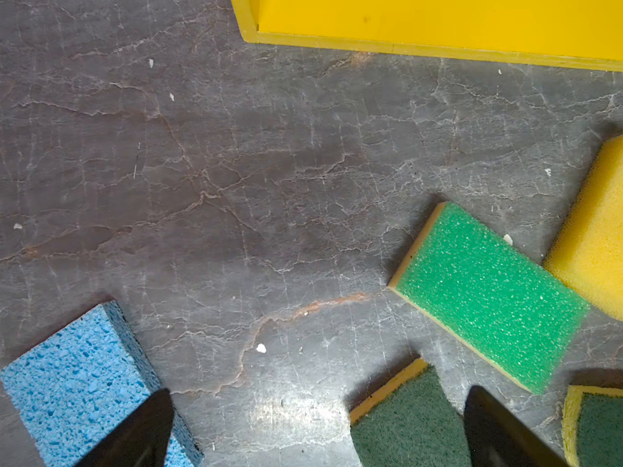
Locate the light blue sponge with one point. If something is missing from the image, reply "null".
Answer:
(78, 384)
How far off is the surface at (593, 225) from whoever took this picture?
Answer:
around 20.3 cm
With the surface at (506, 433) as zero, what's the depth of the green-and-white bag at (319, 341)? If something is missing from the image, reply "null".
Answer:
null
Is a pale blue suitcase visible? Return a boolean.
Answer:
false
